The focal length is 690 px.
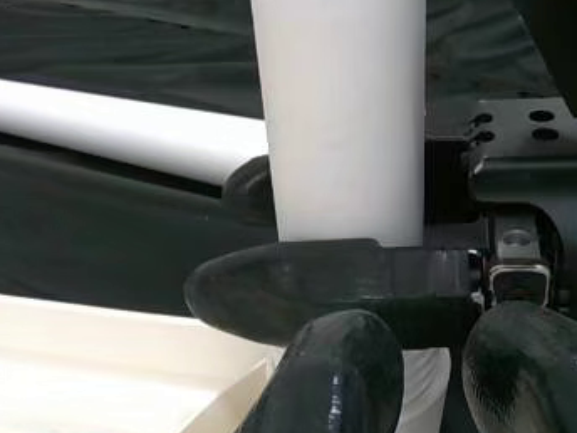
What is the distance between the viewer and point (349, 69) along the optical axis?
0.137 metres

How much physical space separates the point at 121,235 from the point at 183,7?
15.33 inches

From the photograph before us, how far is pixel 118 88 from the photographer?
554 mm

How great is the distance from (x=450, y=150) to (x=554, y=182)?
28mm

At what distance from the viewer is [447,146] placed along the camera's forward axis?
15.9cm

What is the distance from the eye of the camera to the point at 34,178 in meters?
0.418

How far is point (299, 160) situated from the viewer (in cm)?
14.8

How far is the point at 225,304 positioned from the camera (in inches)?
5.93

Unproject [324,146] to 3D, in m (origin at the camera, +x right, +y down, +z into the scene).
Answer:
(0.008, -0.014, 0.144)

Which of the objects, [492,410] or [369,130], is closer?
[492,410]

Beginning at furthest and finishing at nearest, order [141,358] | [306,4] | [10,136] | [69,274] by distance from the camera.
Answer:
[10,136] → [69,274] → [141,358] → [306,4]

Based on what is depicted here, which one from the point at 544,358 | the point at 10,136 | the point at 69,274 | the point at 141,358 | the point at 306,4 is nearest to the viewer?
the point at 544,358

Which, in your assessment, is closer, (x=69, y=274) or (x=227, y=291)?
(x=227, y=291)

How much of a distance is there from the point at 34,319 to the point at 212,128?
0.189m

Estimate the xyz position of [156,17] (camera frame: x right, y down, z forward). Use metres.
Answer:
(-0.119, -0.181, 0.666)

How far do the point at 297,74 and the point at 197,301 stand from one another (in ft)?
0.181

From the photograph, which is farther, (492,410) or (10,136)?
(10,136)

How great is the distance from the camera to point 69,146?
1.492 feet

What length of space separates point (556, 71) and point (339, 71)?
0.136ft

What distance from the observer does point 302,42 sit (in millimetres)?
137

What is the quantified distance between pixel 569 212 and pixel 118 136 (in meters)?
0.338

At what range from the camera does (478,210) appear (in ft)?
0.521

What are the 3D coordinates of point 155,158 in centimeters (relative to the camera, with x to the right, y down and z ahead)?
(-7.7, -3.3, 41.7)
